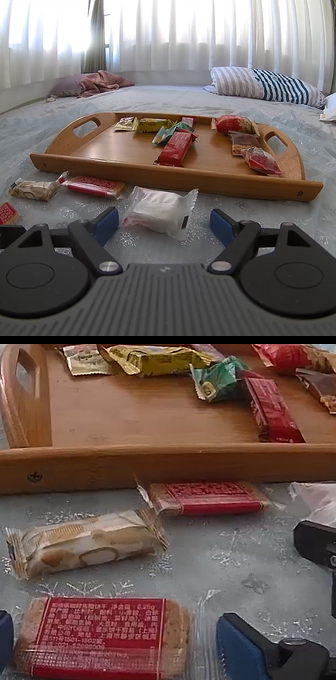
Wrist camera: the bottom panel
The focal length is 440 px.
Side to side, the width of the beige nougat bar at (83, 542) is about 22 millimeters.
The direct distance between the beige nougat bar at (83, 542) and the flat red pack at (205, 498) works out to 73 millimeters.
Between the flat red pack at (205, 498) and the beige nougat bar at (83, 542), the nearer to the camera turns out to be the beige nougat bar.
